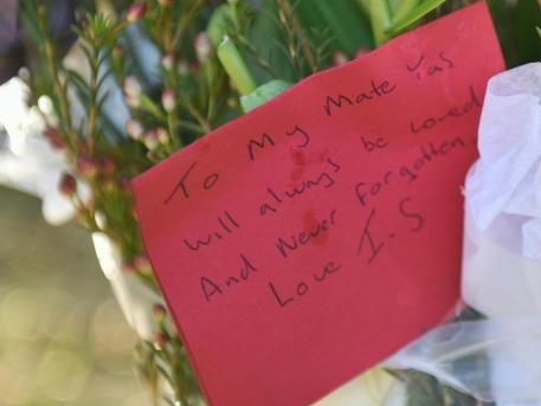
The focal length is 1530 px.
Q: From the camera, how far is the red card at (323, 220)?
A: Around 38.8 centimetres.
